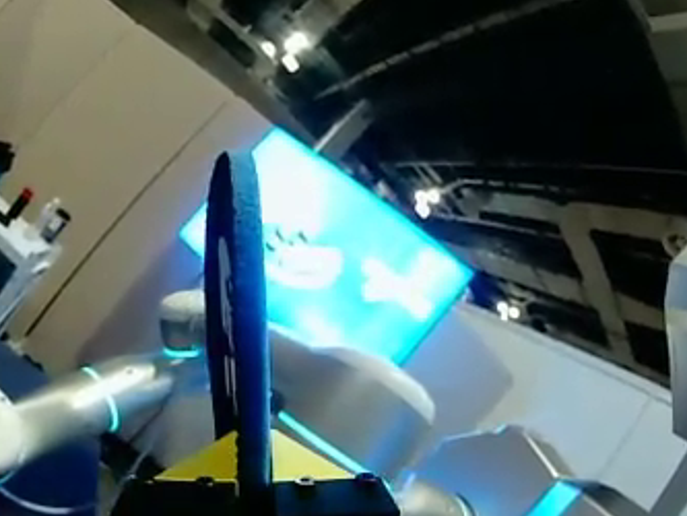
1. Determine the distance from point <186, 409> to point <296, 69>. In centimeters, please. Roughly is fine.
About 473 centimeters.
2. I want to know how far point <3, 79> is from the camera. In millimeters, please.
About 1710 millimeters.
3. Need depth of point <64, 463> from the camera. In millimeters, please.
About 645 millimeters.
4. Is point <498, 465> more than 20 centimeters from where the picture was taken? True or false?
True.
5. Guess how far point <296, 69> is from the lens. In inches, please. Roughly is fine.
About 214 inches.
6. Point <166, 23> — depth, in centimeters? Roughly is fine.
About 506 centimeters.
